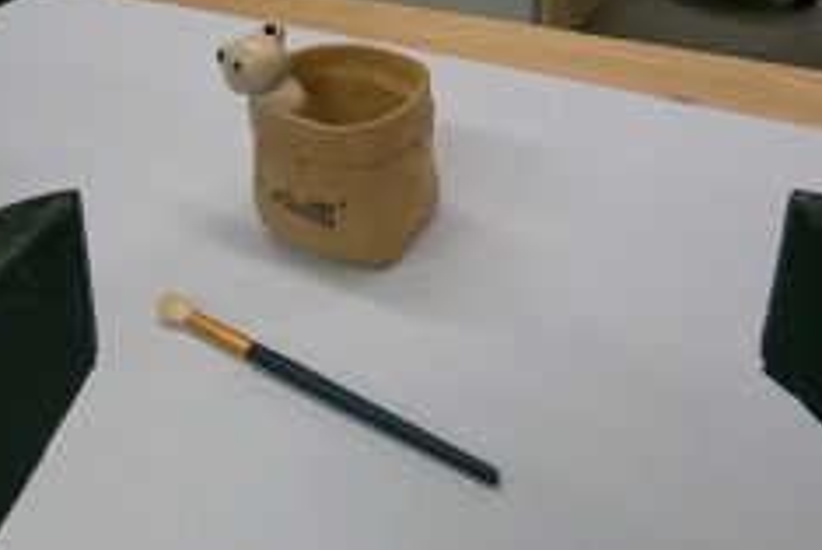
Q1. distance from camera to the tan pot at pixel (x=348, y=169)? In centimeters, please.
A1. 30.4 cm, roughly.

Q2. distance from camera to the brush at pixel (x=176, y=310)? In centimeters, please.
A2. 32.1 cm, roughly.

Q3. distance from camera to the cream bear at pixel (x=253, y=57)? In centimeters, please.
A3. 29.8 cm, roughly.

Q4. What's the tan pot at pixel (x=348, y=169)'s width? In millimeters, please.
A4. Maybe 74 mm.

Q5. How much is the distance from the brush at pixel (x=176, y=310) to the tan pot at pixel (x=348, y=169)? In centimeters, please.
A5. About 9.5 cm, straight-line.

